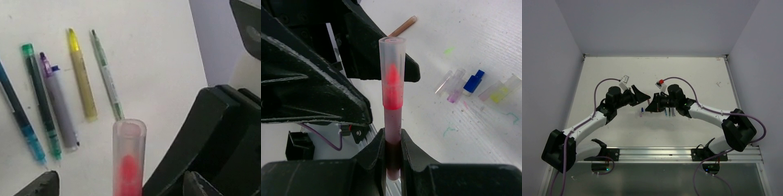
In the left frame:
Depth estimate for pixel <177, 118>, please. [cm] -> Approximately 59.9 centimeters
For pixel <42, 42> and pixel <209, 65>, whose distance to the camera is larger? -> Pixel <209, 65>
Given pixel <188, 185> and pixel <232, 182>, return the one closer to the camera. -> Pixel <188, 185>
